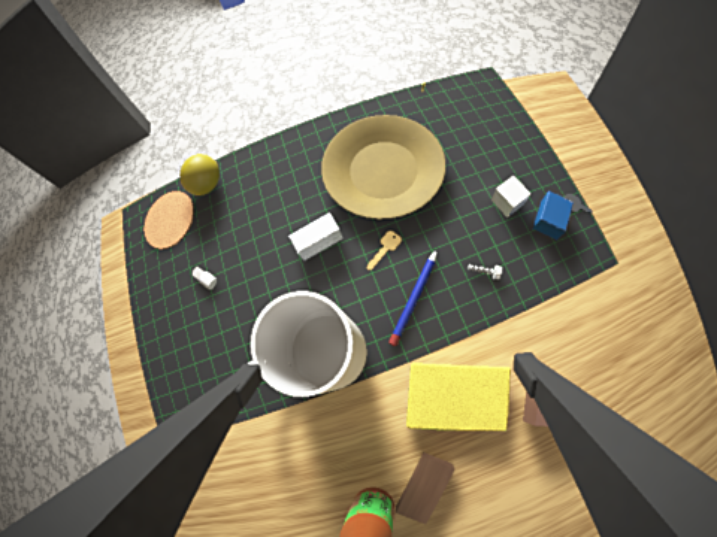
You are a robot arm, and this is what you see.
Distance from camera: which is greater, the bottle at (369, 515) or the bolt at (487, 270)? Answer in a sentence. Answer: My answer is the bolt.
Depth reading at the pen at (413, 300)? Tell me briefly. Answer: Close to 0.395m.
How far into the scene is the mug at (306, 345), counting from the camera? Tell me briefly. Answer: Estimated at 0.401m.
Guess how far the sponge at (457, 397) is from the lens. Tell me briefly. Answer: About 0.345m from the camera.
Checking: how far is the block at (424, 488) from my camera right now? Answer in a sentence. Answer: It's about 0.324m away.
How much deeper does the spot at pixel (75, 140) sit in the image than the spot at pixel (532, 509)? Answer in a sentence. Answer: I'd say 0.860m.
